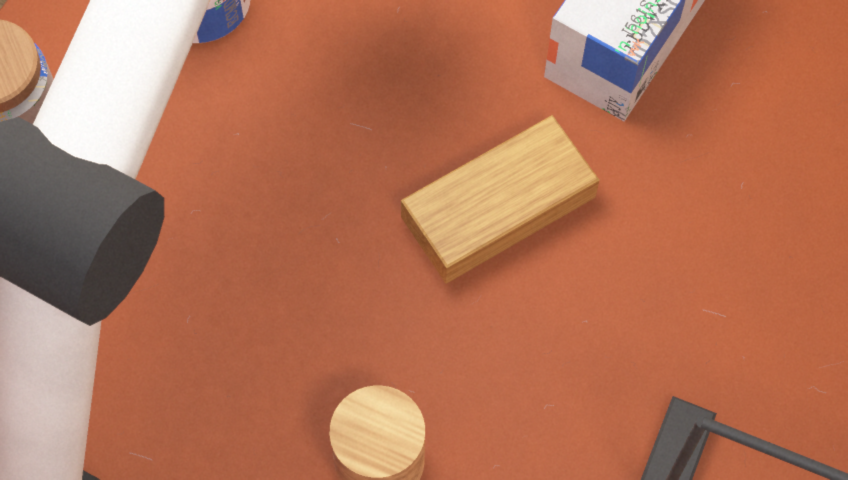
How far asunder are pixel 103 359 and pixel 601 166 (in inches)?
14.17

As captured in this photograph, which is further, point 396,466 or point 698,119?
point 698,119

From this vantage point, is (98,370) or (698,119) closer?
(98,370)

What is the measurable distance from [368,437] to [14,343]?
271mm

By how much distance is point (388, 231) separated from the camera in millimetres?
1169

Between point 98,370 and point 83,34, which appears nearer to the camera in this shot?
point 83,34

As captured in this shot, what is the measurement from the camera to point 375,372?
3.707ft

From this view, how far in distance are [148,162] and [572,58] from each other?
0.298 m

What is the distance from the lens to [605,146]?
1195 mm

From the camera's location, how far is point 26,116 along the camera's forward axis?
3.499ft

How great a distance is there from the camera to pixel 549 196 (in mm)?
1146

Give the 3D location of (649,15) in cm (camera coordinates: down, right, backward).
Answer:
(-14.8, 14.8, -114.0)

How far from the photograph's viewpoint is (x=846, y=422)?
1119 millimetres

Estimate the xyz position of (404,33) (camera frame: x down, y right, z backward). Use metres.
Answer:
(-0.147, -0.014, -1.228)

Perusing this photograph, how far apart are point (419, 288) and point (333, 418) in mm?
137

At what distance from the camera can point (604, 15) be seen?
1139mm

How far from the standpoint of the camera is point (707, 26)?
1232 mm
